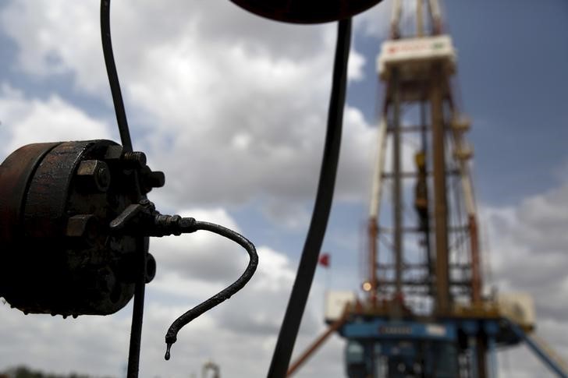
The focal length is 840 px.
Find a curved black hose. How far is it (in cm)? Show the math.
Location: (222, 293)
Edges: (168, 358), (239, 234)
Apparent span = √((239 - 168)² + (358 - 234)²) = 143 px
Real span ≈ 23.4 cm
Depth = focal length × real span / apparent span = 840 × 23.4 / 143 = 137.5 cm
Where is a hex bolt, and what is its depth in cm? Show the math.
Location: (94, 175)
Edges: (79, 165), (109, 185)
Apparent span = √((109 - 79)² + (185 - 165)²) = 36 px
Real span ≈ 5.9 cm
Depth = focal length × real span / apparent span = 840 × 5.9 / 36 = 137.7 cm
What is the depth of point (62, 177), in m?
1.35
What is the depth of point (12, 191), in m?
1.36
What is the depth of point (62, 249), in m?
1.33
